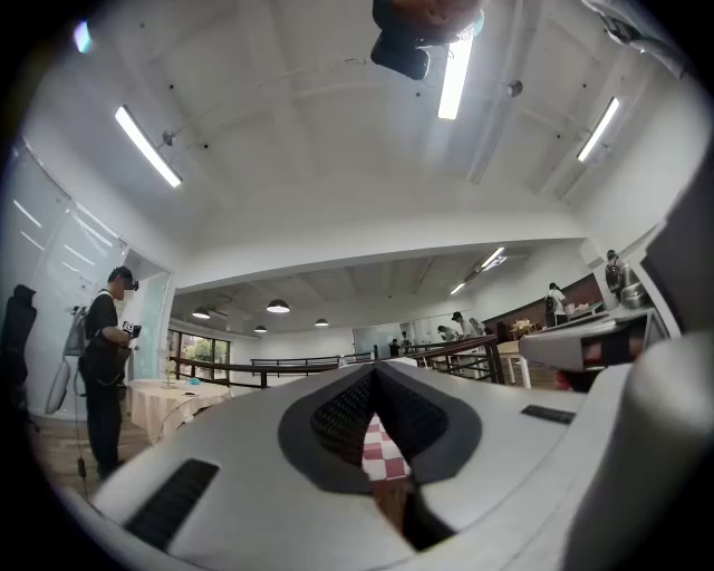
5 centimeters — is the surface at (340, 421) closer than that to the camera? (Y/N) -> N
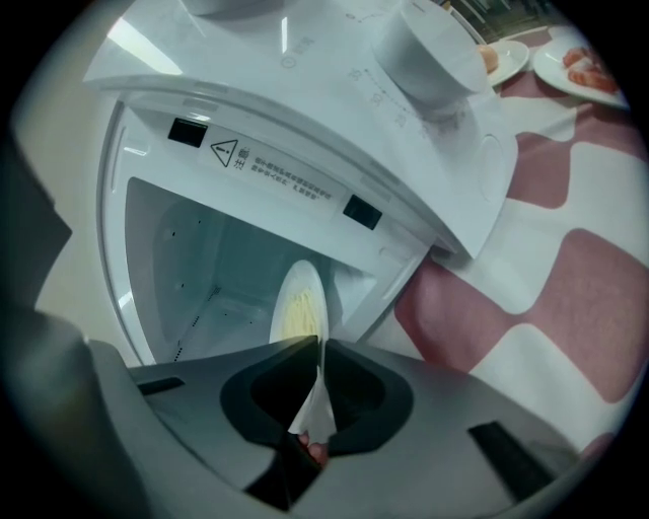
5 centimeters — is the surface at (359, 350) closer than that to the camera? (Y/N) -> N
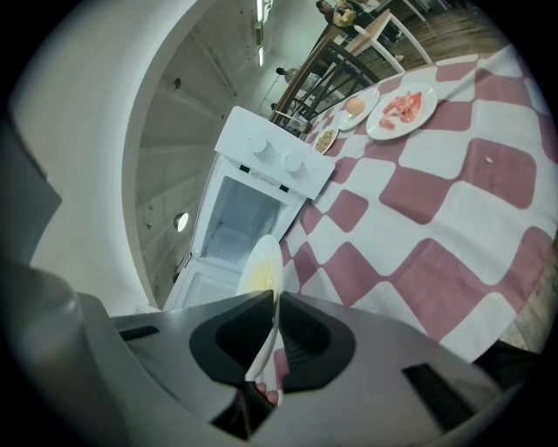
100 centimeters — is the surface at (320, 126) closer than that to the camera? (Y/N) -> Y
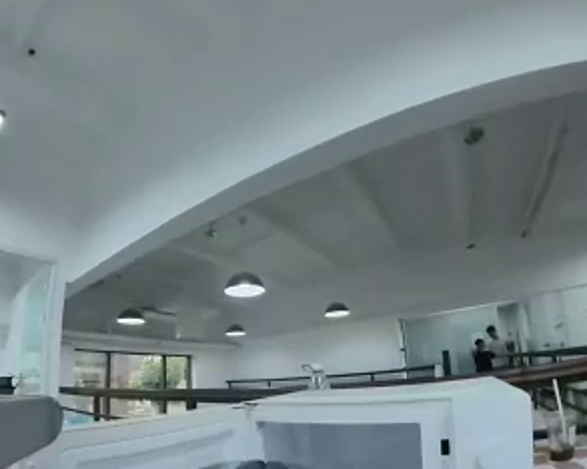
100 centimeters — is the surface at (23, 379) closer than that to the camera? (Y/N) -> N
